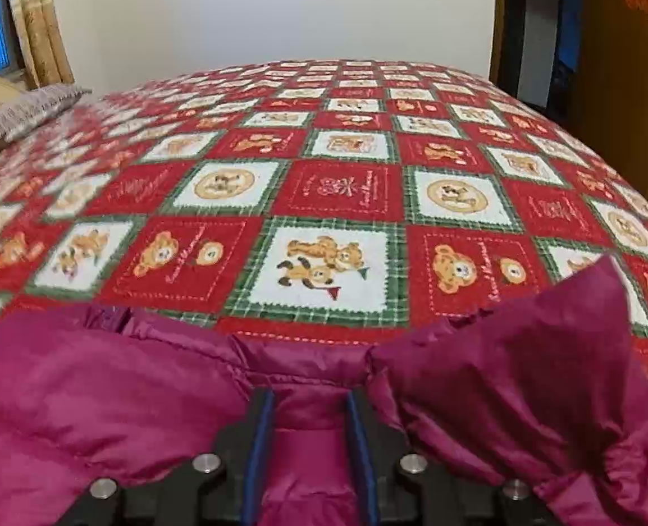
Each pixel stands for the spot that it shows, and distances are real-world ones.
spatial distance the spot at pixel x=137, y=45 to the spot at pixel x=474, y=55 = 1756 millimeters
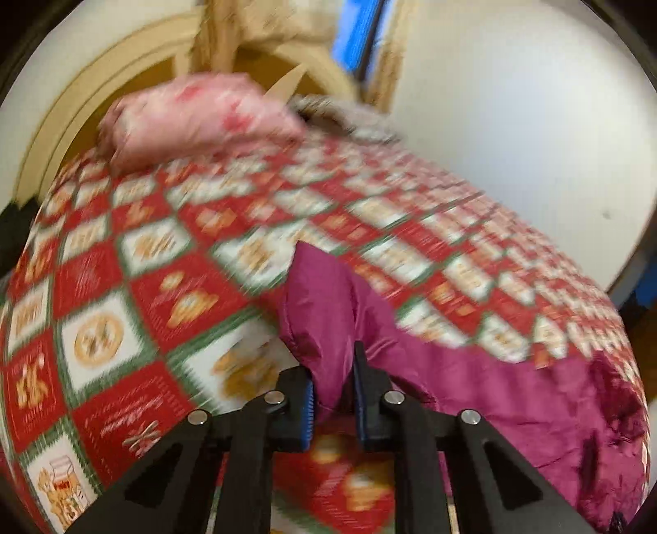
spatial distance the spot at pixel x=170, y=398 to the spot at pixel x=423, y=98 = 2044 millimeters
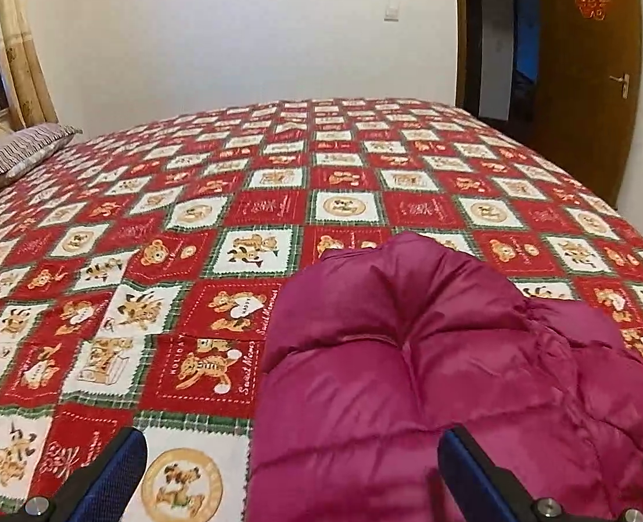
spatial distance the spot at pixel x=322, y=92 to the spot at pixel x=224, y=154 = 1358 millimeters
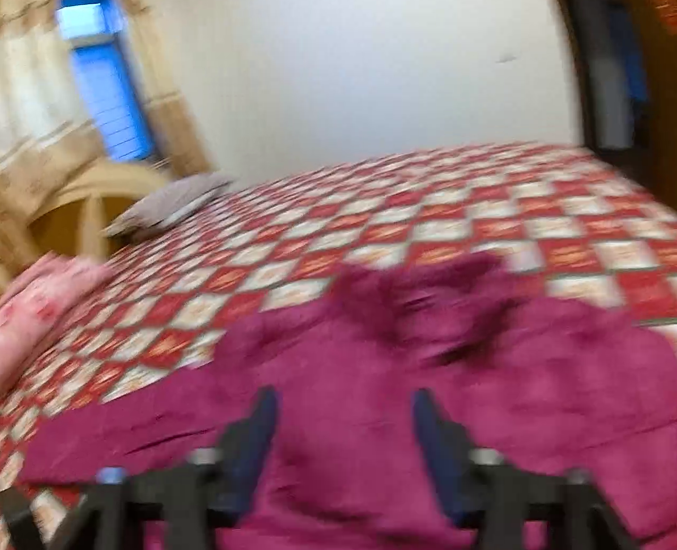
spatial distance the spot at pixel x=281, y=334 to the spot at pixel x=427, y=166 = 723 millimeters
